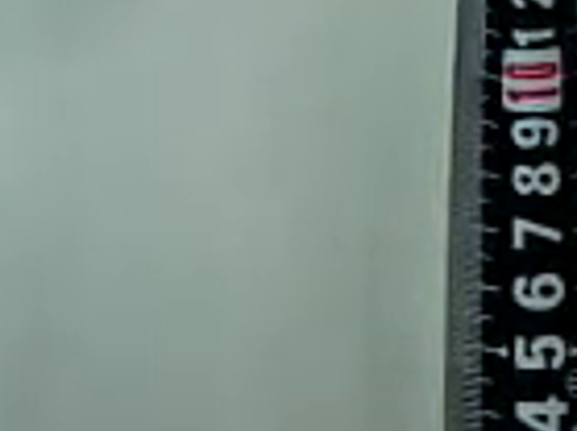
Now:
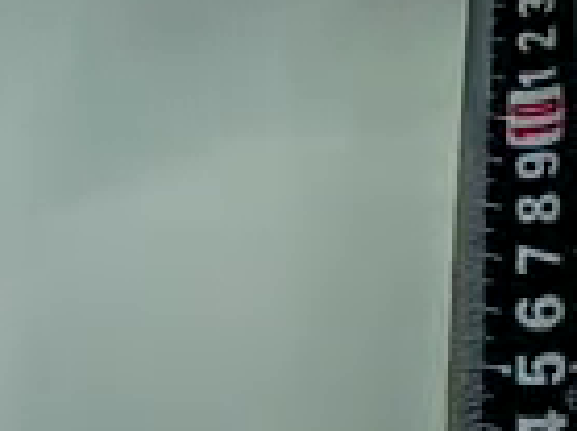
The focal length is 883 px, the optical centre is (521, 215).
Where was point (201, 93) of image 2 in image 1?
out of view
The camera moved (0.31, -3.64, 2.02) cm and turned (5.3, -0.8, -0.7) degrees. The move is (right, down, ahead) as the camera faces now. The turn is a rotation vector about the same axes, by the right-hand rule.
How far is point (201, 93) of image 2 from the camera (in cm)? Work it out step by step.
In image 1: out of view, so can't triangulate
Depth by eye ≈ 18.4 cm
